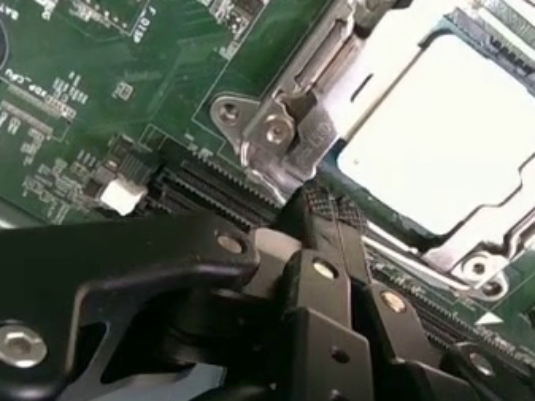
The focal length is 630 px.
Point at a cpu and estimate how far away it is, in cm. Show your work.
Position in the image: (451, 121)
Endpoints: (398, 209), (503, 70)
Apparent span = sqrt((503 - 398)**2 + (209 - 70)**2) = 174 px
Physical span ~ 4.3 cm
Depth = focal length * physical span / apparent span = 630 * 4.3 / 174 = 15.6 cm
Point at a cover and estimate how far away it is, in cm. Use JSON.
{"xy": [311, 121], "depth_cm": 15.7}
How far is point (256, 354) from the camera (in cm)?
10.7
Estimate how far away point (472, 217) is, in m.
0.169
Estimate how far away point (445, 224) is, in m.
0.170
